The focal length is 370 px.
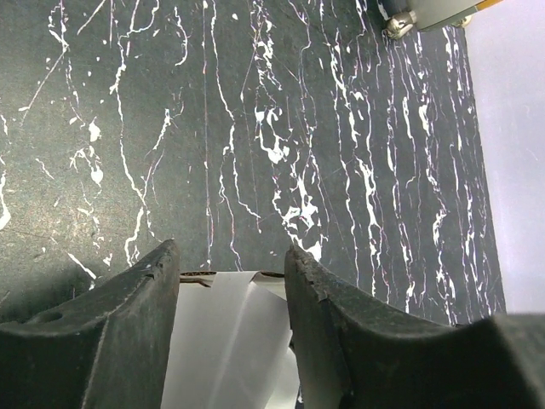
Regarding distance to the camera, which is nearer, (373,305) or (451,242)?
(373,305)

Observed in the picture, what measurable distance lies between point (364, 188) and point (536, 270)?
0.444m

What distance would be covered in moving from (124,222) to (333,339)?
5.42 inches

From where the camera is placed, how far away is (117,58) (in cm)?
19.2

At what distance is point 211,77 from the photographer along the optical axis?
239 mm

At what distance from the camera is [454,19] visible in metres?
0.397

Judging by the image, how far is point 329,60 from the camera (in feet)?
1.147

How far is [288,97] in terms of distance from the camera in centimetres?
29.6

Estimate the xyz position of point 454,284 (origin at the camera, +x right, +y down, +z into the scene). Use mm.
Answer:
(229, 101, 488)

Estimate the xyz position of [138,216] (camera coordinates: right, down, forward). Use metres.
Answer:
(-0.070, 0.006, 0.187)

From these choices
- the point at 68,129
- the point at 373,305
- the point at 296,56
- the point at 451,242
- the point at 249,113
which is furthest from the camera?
the point at 451,242

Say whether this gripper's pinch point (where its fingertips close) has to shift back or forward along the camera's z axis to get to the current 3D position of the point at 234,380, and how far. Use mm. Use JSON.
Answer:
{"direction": "back", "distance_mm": 19}

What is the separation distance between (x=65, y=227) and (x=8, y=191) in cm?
2.8

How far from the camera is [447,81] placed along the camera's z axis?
59.1cm

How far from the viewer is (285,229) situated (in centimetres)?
27.0

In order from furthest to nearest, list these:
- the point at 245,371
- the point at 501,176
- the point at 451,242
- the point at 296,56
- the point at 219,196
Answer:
the point at 501,176
the point at 451,242
the point at 296,56
the point at 219,196
the point at 245,371

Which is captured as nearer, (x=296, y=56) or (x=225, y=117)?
(x=225, y=117)

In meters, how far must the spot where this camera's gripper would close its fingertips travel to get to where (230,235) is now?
0.083

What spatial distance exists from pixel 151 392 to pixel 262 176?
17.9cm

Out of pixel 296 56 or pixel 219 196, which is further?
pixel 296 56

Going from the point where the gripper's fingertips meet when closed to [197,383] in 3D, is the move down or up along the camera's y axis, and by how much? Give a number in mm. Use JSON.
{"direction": "down", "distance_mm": 46}

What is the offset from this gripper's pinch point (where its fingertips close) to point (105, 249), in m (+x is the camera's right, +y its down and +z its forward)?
(-0.064, 0.003, 0.023)

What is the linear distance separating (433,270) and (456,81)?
0.345m

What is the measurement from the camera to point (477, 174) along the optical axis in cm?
62.7

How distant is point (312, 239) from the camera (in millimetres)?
291

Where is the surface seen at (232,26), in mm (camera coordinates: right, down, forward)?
(-29, -127, 261)

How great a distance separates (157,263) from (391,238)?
31.2 centimetres
